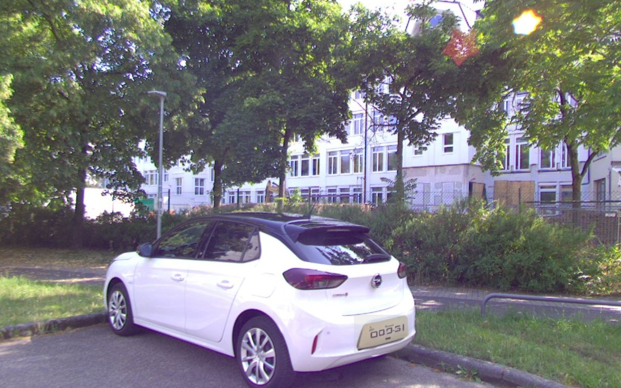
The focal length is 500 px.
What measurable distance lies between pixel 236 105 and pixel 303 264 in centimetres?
1067

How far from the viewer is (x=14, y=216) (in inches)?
761

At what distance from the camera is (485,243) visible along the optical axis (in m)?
11.0

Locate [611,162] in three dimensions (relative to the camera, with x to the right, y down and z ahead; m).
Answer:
(20.38, -2.02, 34.48)

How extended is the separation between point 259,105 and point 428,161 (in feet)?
113

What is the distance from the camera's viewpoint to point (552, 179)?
41586 millimetres

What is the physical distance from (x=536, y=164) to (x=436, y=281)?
117 ft

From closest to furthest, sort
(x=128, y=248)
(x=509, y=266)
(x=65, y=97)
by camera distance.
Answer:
(x=128, y=248), (x=509, y=266), (x=65, y=97)

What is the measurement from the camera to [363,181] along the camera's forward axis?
55.1 m

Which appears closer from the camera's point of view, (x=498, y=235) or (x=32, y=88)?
(x=498, y=235)

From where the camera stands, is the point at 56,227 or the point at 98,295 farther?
the point at 56,227

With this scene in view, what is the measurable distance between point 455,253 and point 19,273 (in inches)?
395

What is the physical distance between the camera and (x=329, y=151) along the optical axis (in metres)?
59.3

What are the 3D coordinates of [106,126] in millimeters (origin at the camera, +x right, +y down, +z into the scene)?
(-7195, -2317, 17708)

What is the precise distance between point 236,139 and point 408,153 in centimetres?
3534

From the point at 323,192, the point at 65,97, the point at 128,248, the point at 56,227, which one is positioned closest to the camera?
the point at 128,248

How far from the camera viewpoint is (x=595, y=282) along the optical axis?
10472mm

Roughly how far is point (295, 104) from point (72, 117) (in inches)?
242

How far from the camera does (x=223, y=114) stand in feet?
45.8

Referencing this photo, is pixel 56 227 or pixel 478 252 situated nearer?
pixel 478 252

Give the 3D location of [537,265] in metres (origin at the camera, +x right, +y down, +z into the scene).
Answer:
(4.64, 1.42, 10.30)

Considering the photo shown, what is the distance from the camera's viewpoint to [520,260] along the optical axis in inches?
407

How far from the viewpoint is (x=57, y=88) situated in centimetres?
1362
